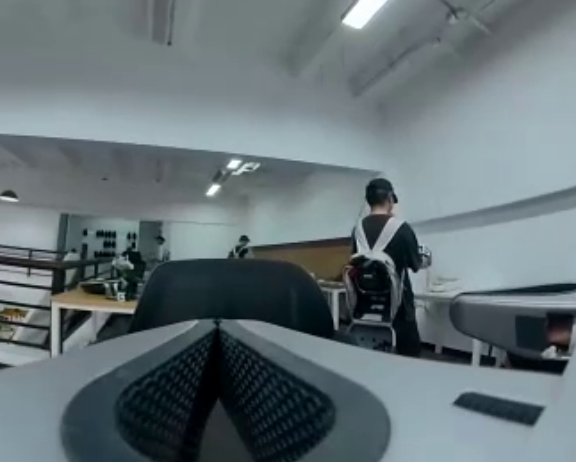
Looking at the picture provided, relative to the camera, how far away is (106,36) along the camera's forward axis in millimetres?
2006

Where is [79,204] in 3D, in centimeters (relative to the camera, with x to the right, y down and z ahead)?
(-403.5, -41.4, 423.7)

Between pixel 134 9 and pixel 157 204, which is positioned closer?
pixel 134 9

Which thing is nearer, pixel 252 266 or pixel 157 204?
pixel 252 266

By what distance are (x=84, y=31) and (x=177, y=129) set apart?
5.457 feet

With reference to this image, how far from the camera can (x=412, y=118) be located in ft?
10.239

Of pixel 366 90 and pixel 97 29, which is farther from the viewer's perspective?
pixel 366 90

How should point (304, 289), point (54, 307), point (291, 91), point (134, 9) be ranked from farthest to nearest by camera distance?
point (291, 91) > point (134, 9) > point (54, 307) > point (304, 289)

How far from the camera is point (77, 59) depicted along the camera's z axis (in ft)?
6.153

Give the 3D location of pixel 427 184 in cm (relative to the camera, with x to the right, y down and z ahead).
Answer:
(163.8, -49.7, 307.1)

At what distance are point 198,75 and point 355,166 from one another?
7.028 ft

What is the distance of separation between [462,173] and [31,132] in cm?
435.2

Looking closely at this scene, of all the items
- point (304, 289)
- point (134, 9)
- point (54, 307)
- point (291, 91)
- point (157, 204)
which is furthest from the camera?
point (157, 204)

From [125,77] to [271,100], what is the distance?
1.651 metres

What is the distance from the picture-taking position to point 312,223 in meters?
5.396

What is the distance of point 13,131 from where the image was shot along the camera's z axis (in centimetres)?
159.0

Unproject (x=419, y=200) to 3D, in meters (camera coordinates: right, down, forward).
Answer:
(1.580, -0.324, 3.171)

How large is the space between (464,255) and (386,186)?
164.0 centimetres

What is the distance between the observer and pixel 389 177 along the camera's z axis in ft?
11.611

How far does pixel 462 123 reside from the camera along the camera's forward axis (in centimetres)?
258.1

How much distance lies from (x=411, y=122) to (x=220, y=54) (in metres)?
2.468

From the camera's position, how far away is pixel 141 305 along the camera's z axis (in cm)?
38.3

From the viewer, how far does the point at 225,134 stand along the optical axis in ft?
8.462
